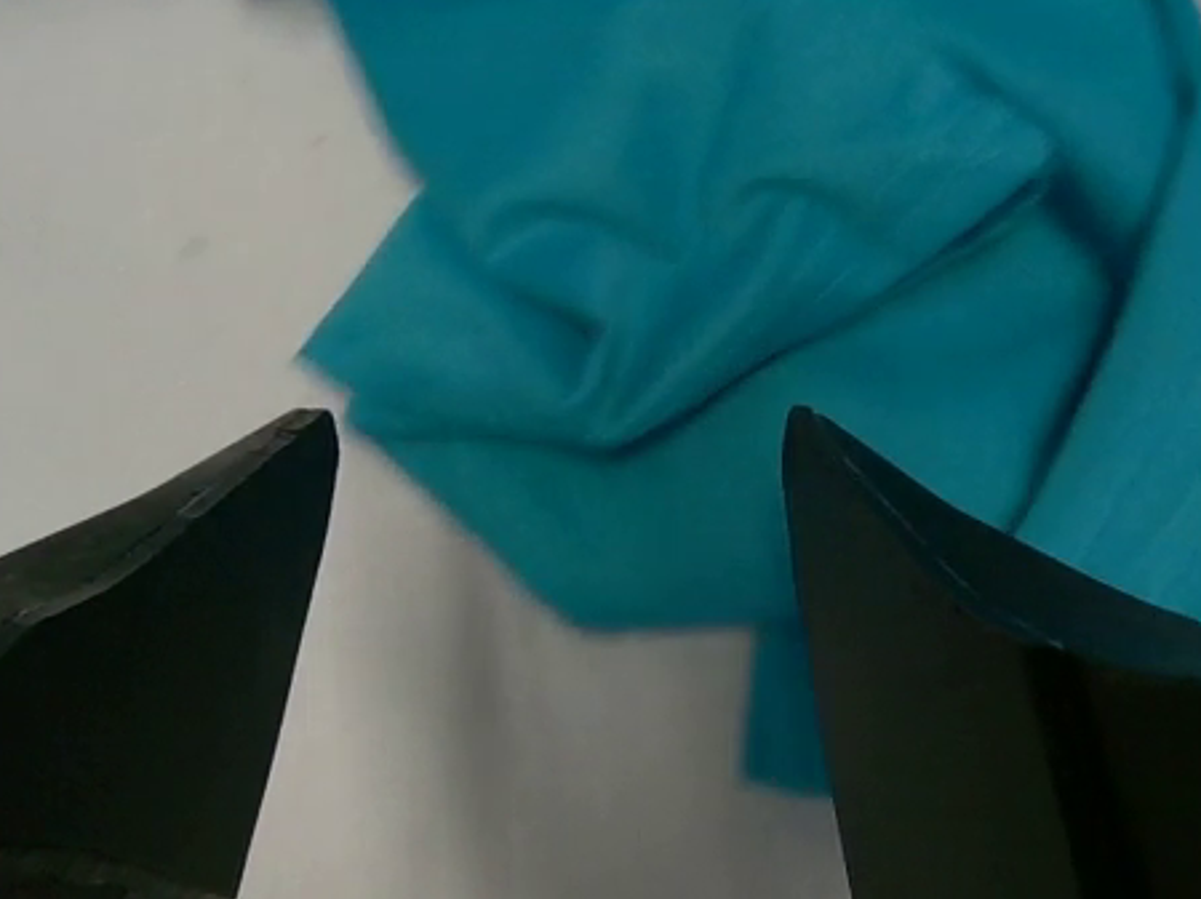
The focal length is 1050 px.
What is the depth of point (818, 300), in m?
0.21
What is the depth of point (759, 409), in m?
0.22
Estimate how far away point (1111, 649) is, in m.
0.07
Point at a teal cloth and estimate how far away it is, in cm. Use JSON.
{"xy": [780, 78], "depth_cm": 21.2}
